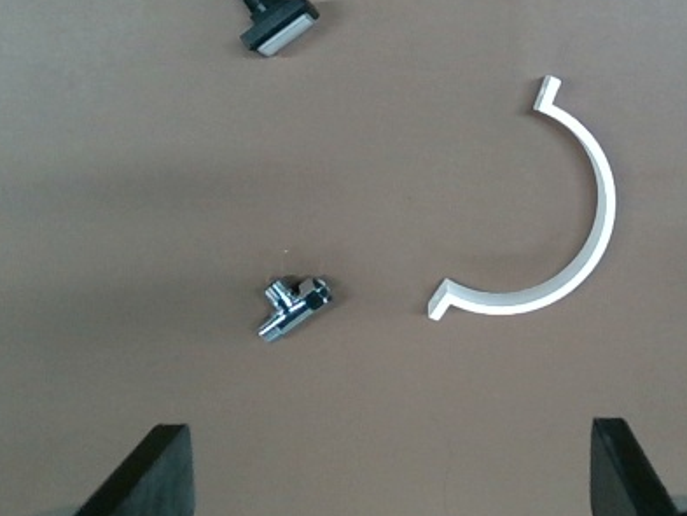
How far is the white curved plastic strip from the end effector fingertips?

My estimate: 32.9 cm.

